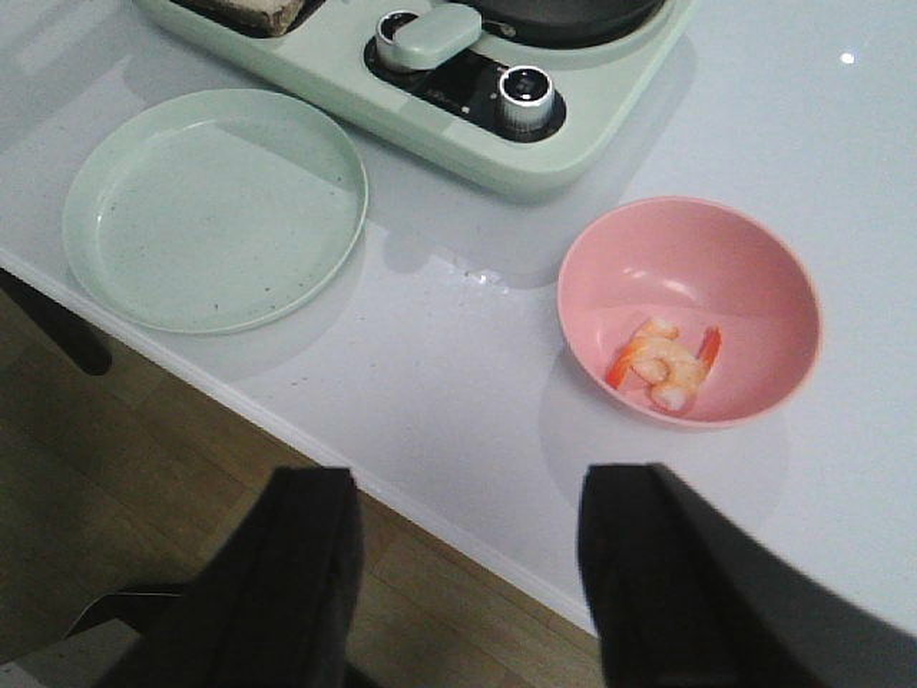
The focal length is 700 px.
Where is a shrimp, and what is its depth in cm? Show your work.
Position in the image: (674, 371)
Edges: (629, 342), (707, 375)
Size in the image = sqrt((707 - 629)^2 + (375 - 342)^2) = 85 px
Actual size: about 4.6 cm
Distance from the camera = focal length * actual size / size in the image = 700 * 4.6 / 85 = 37.9 cm
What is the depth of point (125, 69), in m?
0.520
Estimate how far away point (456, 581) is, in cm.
108.1
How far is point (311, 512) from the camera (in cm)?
9.7
